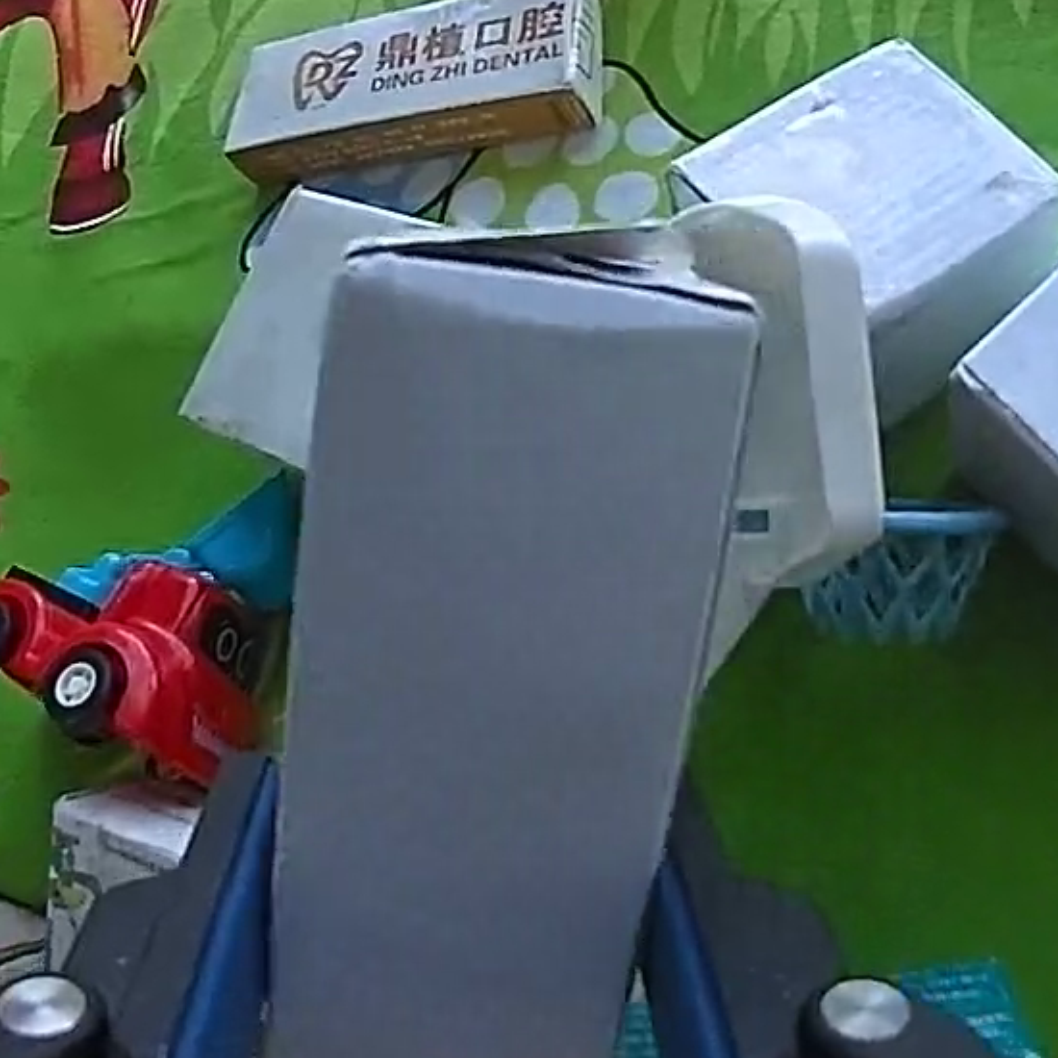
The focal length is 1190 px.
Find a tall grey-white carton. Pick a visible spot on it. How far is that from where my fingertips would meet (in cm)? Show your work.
Where the fingertips would meet: at (469, 800), depth ≈ 12.9 cm
Tall grey-white carton: at (518, 589), depth ≈ 9.6 cm
Forward = object depth - fingertip depth = 9.6 - 12.9 = -3.3 cm
Right of the fingertips ≈ 0.4 cm
Down from the fingertips ≈ -2.7 cm
Straight-line distance = √(forward² + right² + down²) = √((-3.3)² + 0.4² + (-2.7)²) = 4.3 cm
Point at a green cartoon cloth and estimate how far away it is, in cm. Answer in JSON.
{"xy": [1018, 916], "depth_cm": 14.2}
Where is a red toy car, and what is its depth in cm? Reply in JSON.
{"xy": [112, 656], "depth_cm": 18.1}
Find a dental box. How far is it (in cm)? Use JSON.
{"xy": [420, 77], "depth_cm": 22.5}
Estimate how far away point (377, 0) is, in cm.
26.5
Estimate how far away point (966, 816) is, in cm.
15.1
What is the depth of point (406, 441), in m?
0.10
